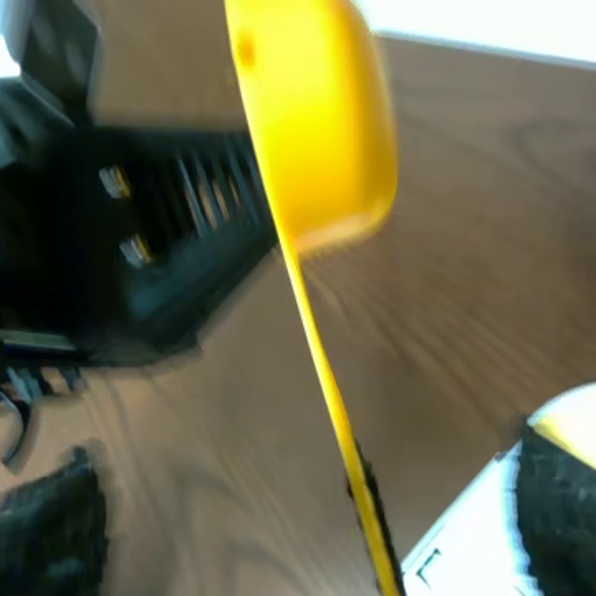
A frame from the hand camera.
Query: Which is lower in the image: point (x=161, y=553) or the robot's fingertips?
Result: point (x=161, y=553)
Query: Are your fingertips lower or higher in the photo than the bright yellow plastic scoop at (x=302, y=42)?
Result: lower
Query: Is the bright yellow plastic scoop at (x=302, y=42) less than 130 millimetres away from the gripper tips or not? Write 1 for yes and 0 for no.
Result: 1
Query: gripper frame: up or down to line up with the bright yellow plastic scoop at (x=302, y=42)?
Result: up
